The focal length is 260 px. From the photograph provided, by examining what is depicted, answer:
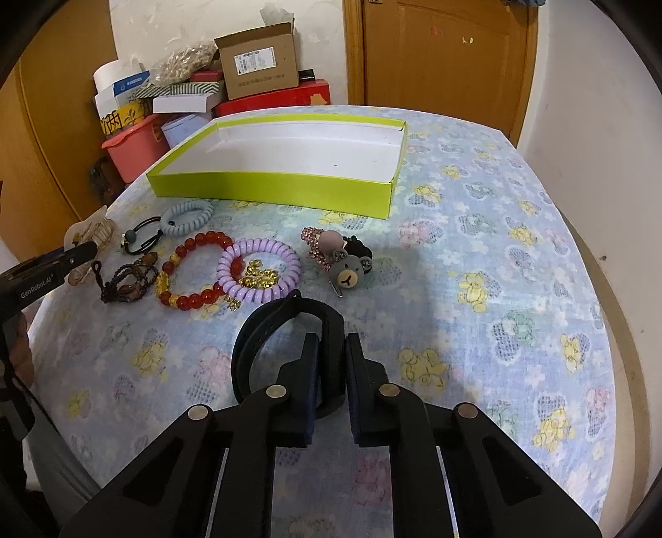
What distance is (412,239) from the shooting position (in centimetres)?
17.3

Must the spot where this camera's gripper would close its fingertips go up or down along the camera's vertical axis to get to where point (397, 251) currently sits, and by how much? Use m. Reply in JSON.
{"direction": "up", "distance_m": 0.054}

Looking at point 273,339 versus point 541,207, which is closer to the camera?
point 273,339

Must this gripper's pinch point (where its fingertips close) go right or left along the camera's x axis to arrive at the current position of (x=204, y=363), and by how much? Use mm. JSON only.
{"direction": "left", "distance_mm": 72}

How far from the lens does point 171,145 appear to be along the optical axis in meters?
0.671

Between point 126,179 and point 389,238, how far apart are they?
1013mm

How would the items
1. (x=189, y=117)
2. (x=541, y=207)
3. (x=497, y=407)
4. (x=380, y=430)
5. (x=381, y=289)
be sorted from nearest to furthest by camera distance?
(x=380, y=430), (x=497, y=407), (x=381, y=289), (x=541, y=207), (x=189, y=117)

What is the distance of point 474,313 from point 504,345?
0.028 metres

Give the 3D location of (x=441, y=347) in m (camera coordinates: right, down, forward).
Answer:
(0.061, 0.038, 0.125)

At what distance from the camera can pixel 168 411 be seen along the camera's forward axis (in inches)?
4.25

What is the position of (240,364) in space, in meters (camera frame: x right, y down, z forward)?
(-0.043, 0.042, 0.113)

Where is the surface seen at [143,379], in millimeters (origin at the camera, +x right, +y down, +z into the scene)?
(-117, 64, 119)

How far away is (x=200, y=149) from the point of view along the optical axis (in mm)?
298

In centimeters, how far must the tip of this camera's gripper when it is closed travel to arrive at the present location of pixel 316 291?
3.8

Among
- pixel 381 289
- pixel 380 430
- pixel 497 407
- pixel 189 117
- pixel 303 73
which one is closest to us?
pixel 380 430

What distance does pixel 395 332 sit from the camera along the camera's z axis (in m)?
0.133

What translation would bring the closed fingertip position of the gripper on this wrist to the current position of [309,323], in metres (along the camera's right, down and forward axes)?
(-0.012, -0.011, 0.011)

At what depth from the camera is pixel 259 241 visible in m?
0.167

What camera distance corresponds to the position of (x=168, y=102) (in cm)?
54.1

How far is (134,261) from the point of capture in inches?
7.31

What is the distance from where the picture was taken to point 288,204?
20.5 cm

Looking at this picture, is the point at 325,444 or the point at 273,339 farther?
the point at 273,339

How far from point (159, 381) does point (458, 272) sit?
20.2 centimetres

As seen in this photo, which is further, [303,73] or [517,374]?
[303,73]

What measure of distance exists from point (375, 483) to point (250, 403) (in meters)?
0.074

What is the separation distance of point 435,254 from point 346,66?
975 millimetres

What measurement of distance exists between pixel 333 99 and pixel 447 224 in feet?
3.113
